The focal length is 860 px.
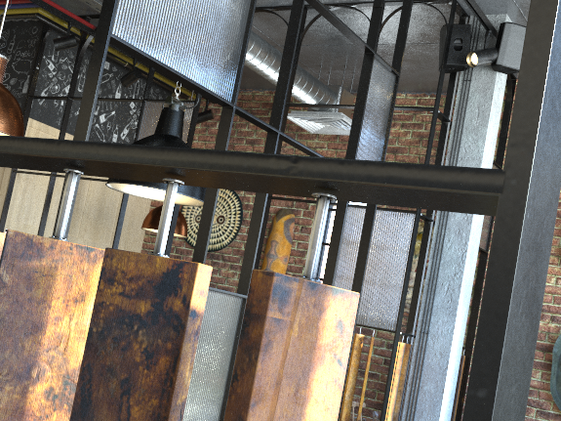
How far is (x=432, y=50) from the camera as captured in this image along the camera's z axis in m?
5.90

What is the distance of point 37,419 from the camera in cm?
47

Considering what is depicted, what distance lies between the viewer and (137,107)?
302 inches

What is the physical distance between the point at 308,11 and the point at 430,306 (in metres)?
2.02

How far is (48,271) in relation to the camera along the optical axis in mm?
472

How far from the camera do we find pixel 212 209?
3.08 metres

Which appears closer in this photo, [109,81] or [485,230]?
[485,230]

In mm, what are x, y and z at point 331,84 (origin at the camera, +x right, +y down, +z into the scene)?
(402, -1025, 7091)

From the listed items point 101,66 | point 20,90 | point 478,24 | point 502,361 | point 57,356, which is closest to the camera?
point 502,361

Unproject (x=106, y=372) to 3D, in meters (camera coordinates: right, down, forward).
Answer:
(-0.09, 0.08, 0.44)

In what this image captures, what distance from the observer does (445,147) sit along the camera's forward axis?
5108 mm

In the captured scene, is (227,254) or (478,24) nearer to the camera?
(478,24)

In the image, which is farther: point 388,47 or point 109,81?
point 109,81

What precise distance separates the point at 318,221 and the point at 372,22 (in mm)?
3888

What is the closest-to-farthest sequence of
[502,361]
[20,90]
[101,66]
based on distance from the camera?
[502,361] → [101,66] → [20,90]

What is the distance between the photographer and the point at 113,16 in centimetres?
251

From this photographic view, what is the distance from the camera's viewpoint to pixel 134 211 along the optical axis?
25.5ft

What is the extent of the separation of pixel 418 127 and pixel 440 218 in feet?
6.47

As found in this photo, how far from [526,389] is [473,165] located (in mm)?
4752

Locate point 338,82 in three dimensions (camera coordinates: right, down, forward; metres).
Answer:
(0.45, -1.03, 7.02)

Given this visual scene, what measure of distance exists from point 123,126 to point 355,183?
734 centimetres

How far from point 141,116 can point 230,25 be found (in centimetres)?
293

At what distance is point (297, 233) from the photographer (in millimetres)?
7176
